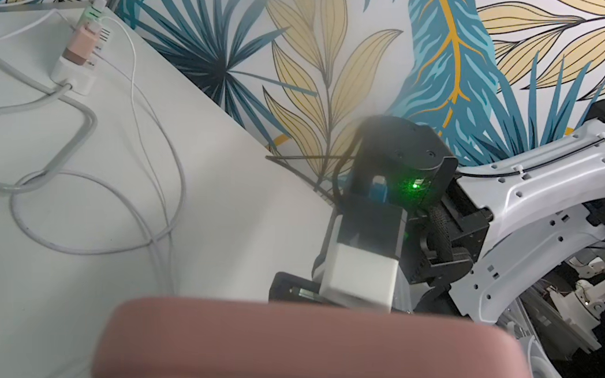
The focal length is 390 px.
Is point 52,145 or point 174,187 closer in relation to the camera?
point 52,145

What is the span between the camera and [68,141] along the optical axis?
47.1 centimetres

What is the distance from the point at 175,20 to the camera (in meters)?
0.767

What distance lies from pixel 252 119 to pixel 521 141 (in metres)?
0.551

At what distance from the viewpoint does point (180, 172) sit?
569 millimetres

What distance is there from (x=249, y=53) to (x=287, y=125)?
0.162 meters

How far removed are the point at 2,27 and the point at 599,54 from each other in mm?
949

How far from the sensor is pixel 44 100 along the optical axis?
47.7 cm

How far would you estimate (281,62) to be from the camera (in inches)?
30.21

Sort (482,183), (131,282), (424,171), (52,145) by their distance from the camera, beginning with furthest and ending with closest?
(52,145)
(131,282)
(482,183)
(424,171)

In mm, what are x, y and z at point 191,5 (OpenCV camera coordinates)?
(-223, -347, 748)

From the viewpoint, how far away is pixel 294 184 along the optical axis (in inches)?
30.56

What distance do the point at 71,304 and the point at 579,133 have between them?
1.683ft

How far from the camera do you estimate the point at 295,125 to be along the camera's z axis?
32.44 inches

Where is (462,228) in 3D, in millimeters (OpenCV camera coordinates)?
(136, 30, 332)

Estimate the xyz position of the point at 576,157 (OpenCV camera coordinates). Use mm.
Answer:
(265, -29, 369)

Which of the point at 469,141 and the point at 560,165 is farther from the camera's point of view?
the point at 469,141

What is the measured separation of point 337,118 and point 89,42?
1.531 feet

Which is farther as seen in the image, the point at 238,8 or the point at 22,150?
the point at 238,8

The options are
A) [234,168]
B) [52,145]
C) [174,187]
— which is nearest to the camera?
[52,145]

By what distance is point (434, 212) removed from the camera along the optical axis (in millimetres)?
311

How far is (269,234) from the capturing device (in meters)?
0.620

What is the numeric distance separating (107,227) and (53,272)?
7.4cm
